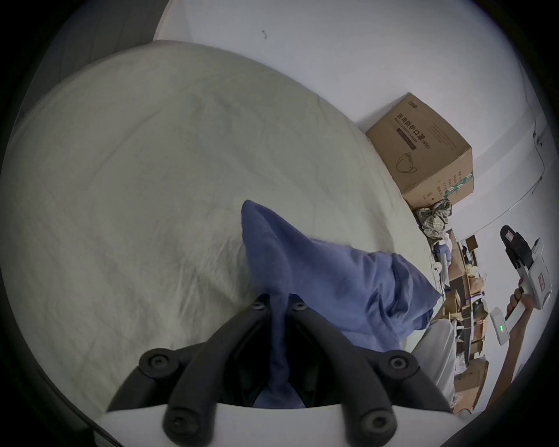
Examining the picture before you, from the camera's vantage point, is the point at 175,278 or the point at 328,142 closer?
the point at 175,278

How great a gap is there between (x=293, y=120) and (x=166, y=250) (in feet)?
1.171

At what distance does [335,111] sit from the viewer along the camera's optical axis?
0.710 metres

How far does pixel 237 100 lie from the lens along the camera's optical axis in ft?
0.816

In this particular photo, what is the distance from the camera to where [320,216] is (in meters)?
0.220

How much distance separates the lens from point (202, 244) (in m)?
0.123

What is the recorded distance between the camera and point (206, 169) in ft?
0.506

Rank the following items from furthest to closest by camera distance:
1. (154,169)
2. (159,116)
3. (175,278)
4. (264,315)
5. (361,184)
(361,184), (159,116), (154,169), (175,278), (264,315)

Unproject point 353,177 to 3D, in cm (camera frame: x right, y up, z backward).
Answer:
(17.2, 11.0, -35.4)

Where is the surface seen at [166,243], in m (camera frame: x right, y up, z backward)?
(-0.087, -0.015, -0.107)

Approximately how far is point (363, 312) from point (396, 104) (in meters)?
1.304

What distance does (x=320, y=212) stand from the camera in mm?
224

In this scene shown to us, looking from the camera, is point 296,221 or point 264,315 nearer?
point 264,315

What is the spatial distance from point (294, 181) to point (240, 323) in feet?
0.616

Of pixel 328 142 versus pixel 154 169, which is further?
pixel 328 142

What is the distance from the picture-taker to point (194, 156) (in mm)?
152

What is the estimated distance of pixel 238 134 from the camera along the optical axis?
0.669 ft

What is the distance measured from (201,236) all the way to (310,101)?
681mm

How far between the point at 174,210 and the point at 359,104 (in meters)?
1.192

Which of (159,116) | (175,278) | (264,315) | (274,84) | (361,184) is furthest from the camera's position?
(274,84)

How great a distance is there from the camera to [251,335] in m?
0.065

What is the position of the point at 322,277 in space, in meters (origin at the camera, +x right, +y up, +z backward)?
(0.041, -0.052, -0.152)

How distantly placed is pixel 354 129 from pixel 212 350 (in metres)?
0.989
